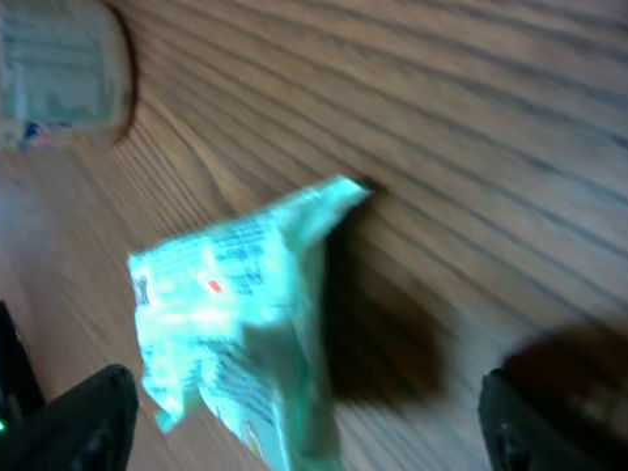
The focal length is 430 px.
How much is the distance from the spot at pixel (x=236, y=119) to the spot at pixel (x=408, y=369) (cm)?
9.6 cm
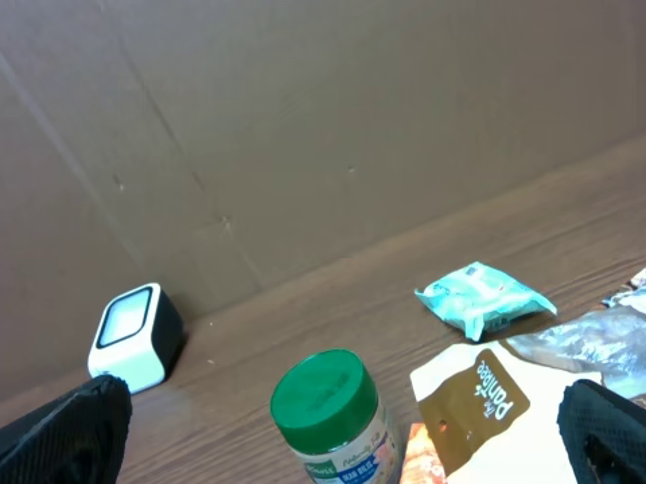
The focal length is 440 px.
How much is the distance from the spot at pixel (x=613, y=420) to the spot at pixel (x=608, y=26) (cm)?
63.6 cm
